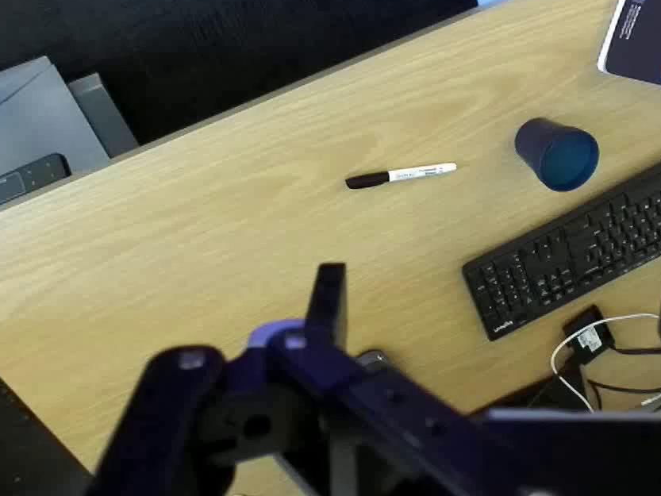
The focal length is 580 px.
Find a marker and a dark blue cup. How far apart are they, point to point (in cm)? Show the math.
Marker: pixel (370, 180), depth ≈ 70.3 cm
Dark blue cup: pixel (556, 148), depth ≈ 67.4 cm
Gap across the image ≈ 22.0 cm
Depth gap = 70.3 − 67.4 = 2.9 cm
Straight-line distance = √(gap across the image² + depth gap²) = √(22.0² + 2.9²) = 22.2 cm
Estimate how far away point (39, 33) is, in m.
1.204
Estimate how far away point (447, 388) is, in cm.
89.7
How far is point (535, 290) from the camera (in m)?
0.827
